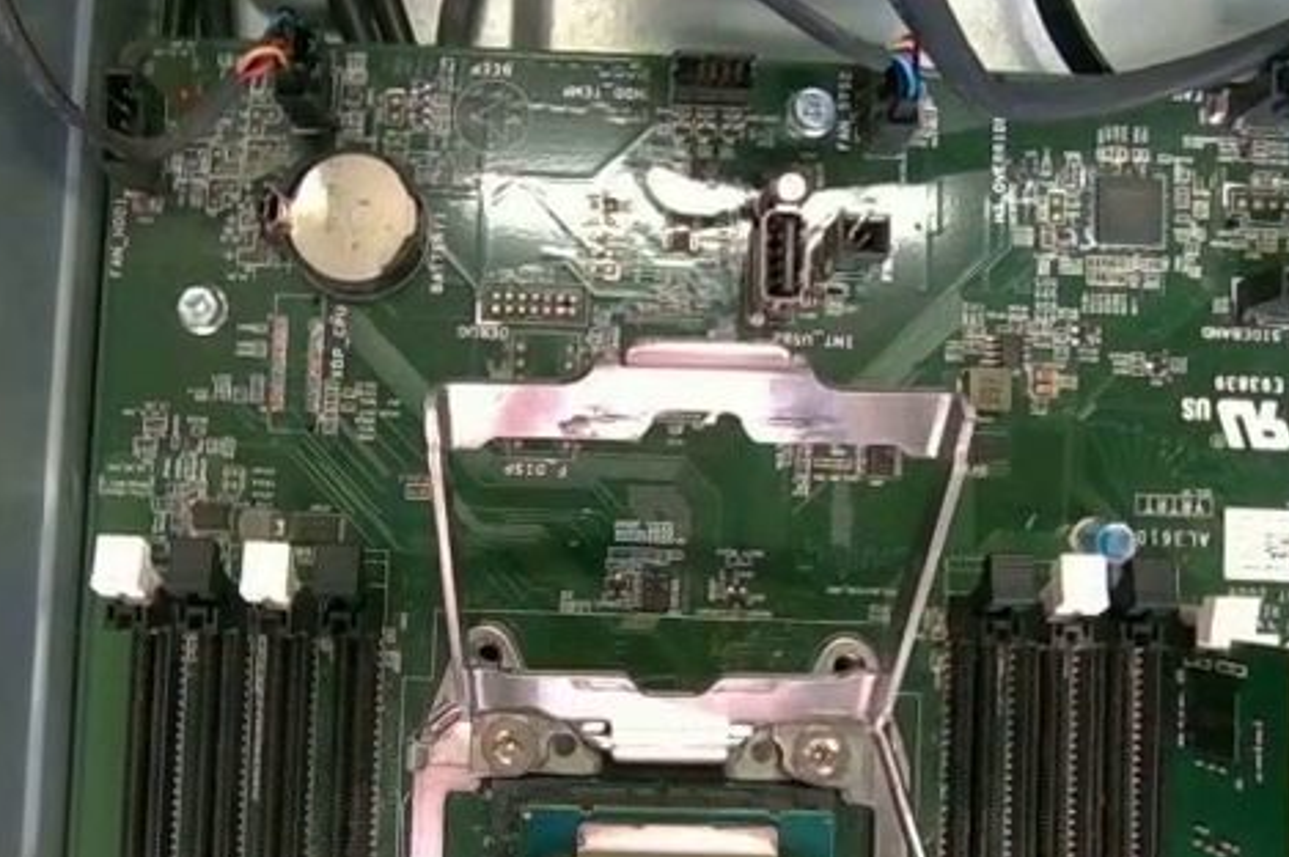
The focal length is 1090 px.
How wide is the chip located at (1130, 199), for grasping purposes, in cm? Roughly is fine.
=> Approx. 1 centimeter
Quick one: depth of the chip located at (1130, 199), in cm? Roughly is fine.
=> Approx. 17 centimeters
